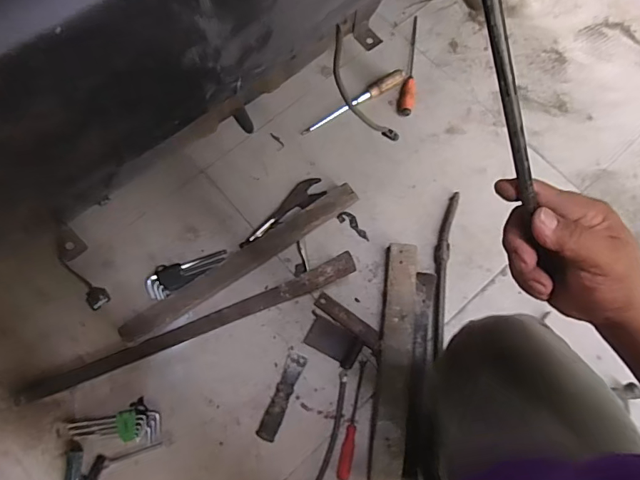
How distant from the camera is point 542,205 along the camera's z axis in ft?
1.040

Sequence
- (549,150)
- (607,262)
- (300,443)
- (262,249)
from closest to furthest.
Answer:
1. (607,262)
2. (300,443)
3. (262,249)
4. (549,150)

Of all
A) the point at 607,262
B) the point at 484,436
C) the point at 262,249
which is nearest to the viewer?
the point at 607,262

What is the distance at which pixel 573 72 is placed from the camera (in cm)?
104.3

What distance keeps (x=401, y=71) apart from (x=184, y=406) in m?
0.853

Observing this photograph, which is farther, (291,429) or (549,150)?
(549,150)

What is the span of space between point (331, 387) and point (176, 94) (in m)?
0.669

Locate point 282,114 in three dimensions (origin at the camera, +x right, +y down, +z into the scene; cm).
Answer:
(-8.7, -28.8, 102.1)

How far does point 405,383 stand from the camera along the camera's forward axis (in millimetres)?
818

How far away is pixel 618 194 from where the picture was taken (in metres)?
0.962

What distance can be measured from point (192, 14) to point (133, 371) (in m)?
0.762

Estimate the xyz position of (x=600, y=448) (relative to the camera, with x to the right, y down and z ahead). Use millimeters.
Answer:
(304, 226, 477)

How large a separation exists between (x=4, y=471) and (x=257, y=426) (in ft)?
1.448

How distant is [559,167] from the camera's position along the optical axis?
3.225 ft

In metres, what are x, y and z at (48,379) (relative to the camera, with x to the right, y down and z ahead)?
(-0.512, 0.263, 0.855)

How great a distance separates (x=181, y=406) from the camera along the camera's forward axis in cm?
84.5

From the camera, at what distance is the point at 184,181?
978mm

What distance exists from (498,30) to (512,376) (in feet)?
1.332

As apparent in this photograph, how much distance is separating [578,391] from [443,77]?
79.8 centimetres

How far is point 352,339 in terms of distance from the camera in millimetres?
874

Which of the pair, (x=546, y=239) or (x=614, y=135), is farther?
(x=614, y=135)

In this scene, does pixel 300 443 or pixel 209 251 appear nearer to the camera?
pixel 300 443

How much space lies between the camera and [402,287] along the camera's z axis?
87.2cm
